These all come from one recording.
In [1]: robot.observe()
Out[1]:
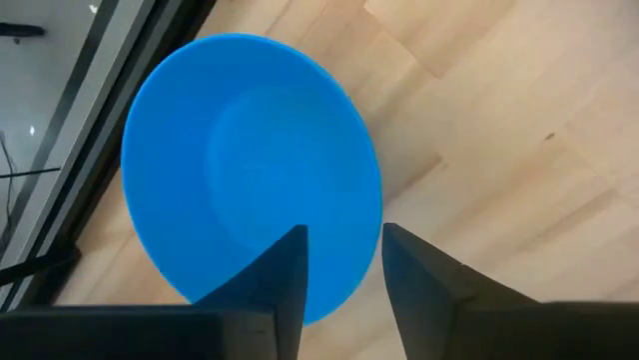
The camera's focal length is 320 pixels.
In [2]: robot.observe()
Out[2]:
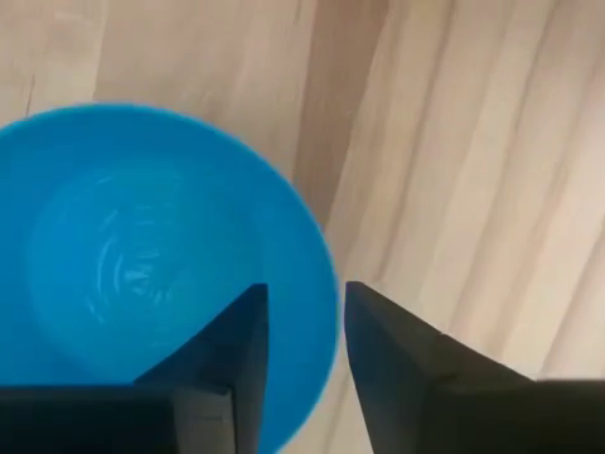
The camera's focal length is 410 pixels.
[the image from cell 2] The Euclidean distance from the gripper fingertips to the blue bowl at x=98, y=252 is 83 mm.
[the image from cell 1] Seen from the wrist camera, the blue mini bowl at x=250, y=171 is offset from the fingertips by 44 mm to the left.
